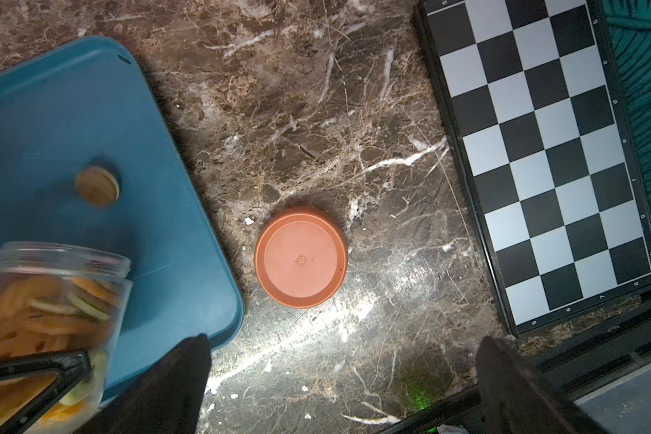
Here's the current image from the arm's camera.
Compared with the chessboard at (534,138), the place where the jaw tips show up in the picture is lower.
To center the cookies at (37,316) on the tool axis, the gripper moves 18.5 cm left and 5.3 cm down.
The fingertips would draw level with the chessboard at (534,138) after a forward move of 16.9 cm.
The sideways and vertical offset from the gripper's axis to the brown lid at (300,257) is 3.7 cm left and 7.1 cm down.
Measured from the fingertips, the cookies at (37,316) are 20.1 cm away.
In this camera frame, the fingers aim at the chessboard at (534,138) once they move up.
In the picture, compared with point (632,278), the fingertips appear lower.
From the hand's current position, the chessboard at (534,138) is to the right.
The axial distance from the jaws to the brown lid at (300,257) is 13.4 cm.
